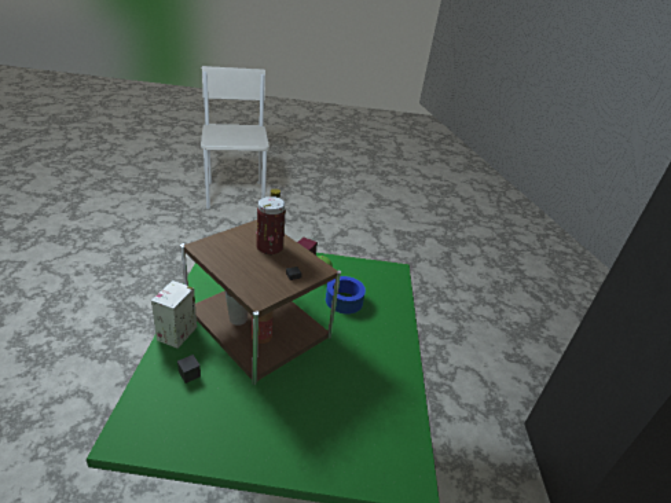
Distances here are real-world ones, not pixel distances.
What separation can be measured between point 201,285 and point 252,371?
368 millimetres

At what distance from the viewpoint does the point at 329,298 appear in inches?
49.89

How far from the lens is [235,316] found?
113.3 cm

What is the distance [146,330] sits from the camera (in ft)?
6.91

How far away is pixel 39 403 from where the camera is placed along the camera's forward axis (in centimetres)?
172.8

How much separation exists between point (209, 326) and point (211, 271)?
199mm

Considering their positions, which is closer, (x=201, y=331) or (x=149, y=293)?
(x=201, y=331)

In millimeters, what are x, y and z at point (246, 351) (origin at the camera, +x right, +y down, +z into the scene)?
(-215, 240, 1086)

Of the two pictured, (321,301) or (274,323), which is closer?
(274,323)

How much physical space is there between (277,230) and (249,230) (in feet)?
0.49

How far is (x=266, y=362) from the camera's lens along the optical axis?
1.07 m

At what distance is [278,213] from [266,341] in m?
0.32

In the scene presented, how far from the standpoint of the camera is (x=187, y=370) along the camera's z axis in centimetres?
99.3

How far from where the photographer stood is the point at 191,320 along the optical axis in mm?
1117

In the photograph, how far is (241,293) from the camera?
3.144 ft

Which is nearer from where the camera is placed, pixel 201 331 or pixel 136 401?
pixel 136 401

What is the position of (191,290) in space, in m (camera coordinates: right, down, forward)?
(-0.346, 0.095, 1.074)
